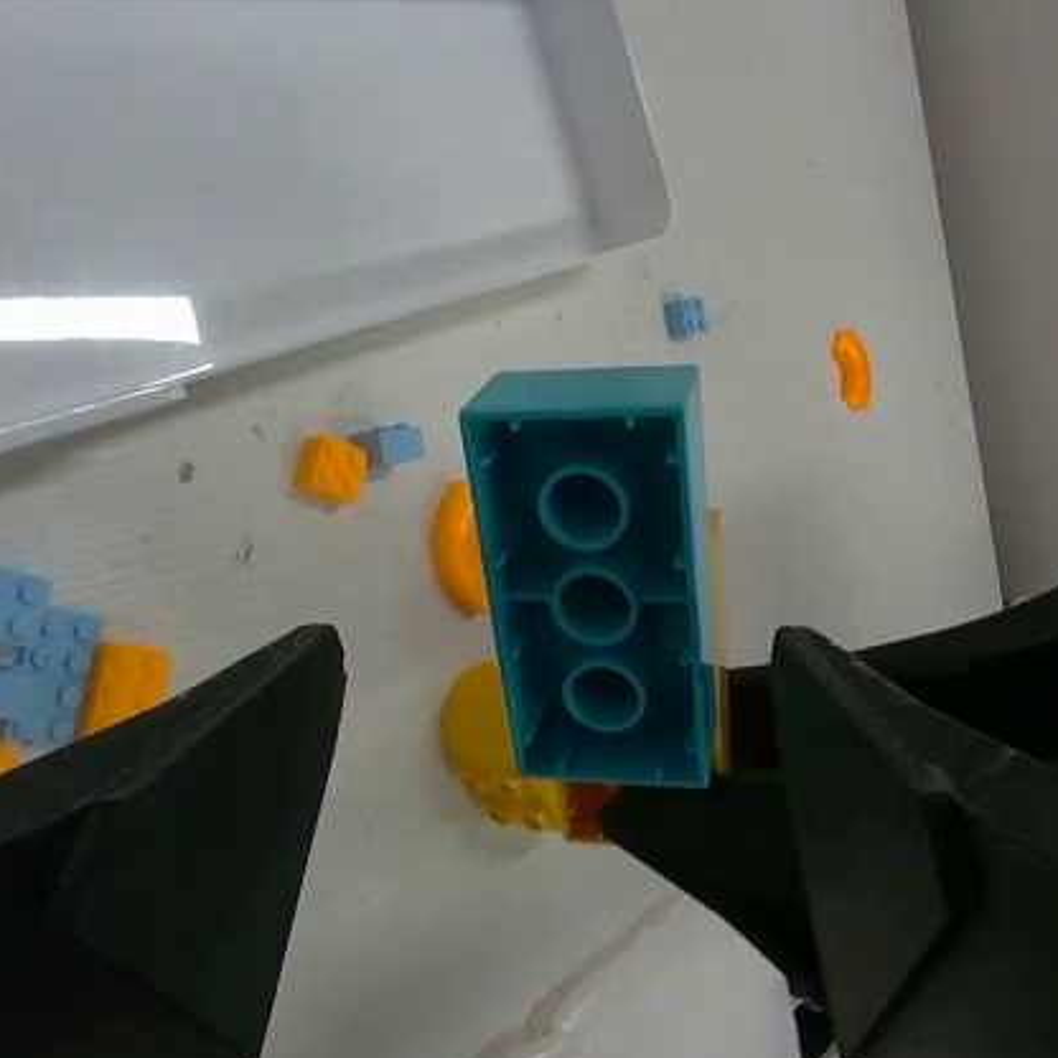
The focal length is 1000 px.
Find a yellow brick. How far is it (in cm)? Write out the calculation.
Position in the image: (329, 461)
Edges: (298, 463), (365, 476)
Apparent span = √((365 - 298)² + (476 - 463)²) = 68 px
True span ≈ 1.9 cm
Distance = focal length · true span / apparent span = 1000 · 1.9 / 68 = 27.9 cm
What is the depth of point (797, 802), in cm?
13.2
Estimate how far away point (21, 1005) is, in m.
0.067
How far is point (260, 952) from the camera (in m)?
0.115
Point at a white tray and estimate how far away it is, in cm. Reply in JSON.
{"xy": [113, 161], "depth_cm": 24.7}
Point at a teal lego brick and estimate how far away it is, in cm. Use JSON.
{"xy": [588, 453], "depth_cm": 13.8}
